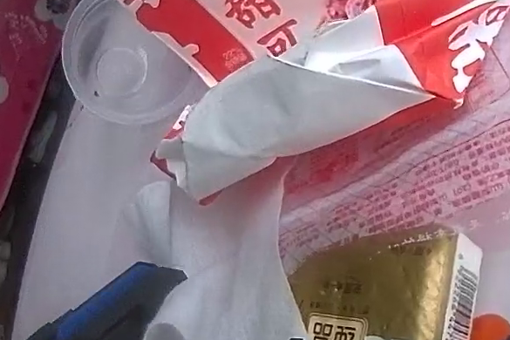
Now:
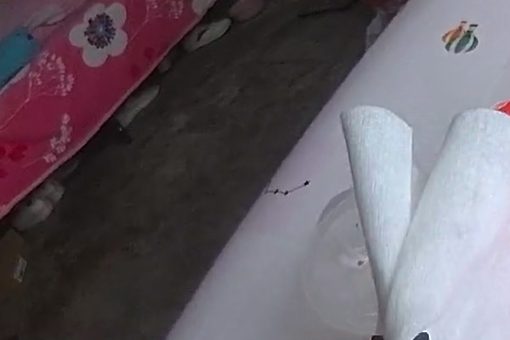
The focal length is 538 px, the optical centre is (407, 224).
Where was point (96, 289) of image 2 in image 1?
hidden
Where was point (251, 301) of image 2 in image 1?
[53, 218]
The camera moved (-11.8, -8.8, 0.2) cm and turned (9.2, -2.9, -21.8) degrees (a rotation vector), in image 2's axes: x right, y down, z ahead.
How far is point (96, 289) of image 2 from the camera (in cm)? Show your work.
Match in image 1: hidden, so can't triangulate
Depth ≈ 131.7 cm
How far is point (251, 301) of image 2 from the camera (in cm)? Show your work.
Match in image 1: (53, 218)
Lens distortion: too large to triangulate
Depth ≈ 31.9 cm
